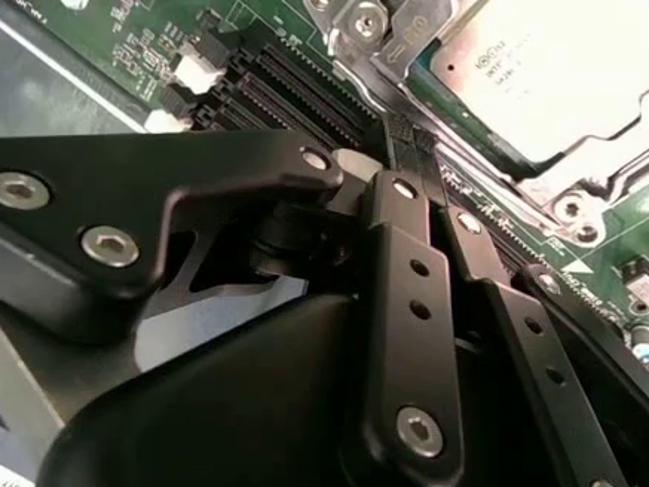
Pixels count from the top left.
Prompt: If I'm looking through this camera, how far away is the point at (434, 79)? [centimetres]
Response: 14 cm

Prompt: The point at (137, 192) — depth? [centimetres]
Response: 9 cm

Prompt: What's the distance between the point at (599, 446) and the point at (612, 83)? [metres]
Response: 0.08 m

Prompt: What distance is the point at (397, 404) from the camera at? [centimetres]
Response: 7 cm

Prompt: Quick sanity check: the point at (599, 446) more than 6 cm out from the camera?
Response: yes

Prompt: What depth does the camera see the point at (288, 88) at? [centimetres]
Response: 16 cm

